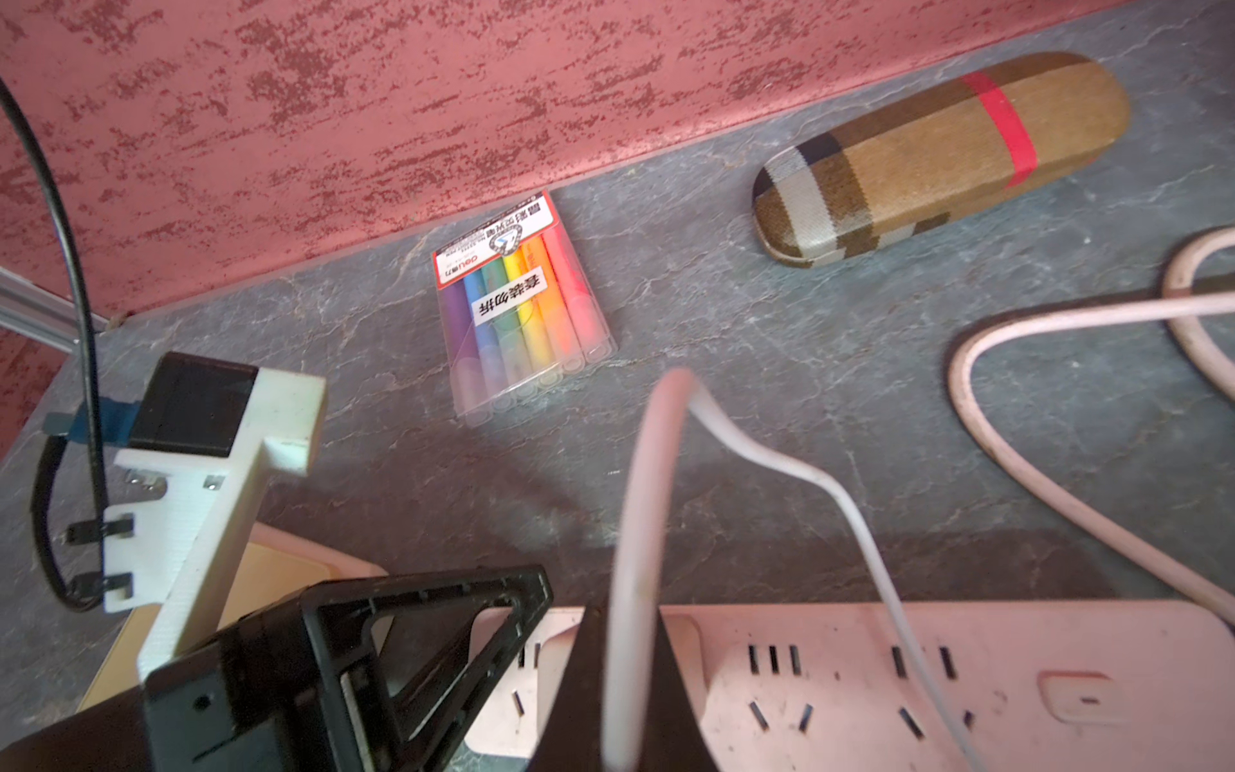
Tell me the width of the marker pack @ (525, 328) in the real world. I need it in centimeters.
That'd be about 9.4 centimeters.
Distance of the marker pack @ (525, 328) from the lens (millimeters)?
I'd say 256 millimeters.
